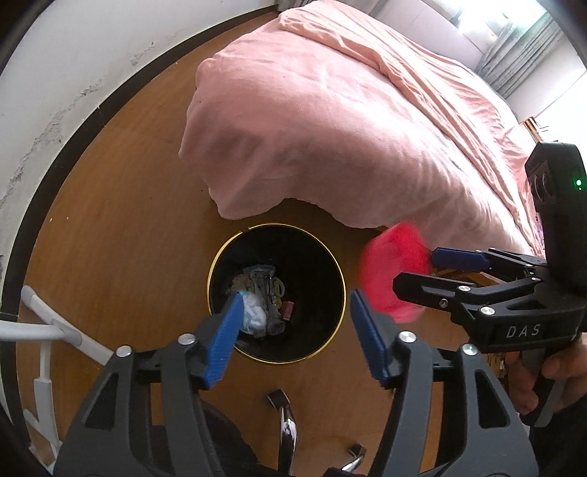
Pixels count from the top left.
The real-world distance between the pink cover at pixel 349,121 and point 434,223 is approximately 0.293 m.
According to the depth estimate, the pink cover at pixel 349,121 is 0.263 m from the camera.
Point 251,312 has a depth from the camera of 0.492 m.
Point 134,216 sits 0.505 m from the camera.
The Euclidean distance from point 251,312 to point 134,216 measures 0.410 m.
